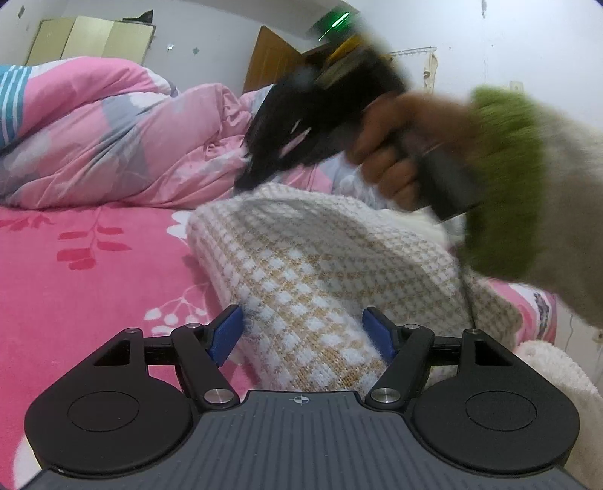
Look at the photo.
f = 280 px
[INFO] range to the spot at pixel column 292, row 13: 223.8 centimetres
[INFO] lens-to-big pink blanket at column 87, row 241 distance: 29.0 centimetres
[INFO] camera-to-puffy pink quilt at column 113, row 132 distance: 43.5 centimetres
[INFO] measured depth of the spot at pixel column 294, row 18: 228.6 centimetres
[INFO] depth offset the spot at pixel column 158, row 46 relative to the spot at pixel column 118, row 54: 44.1 centimetres
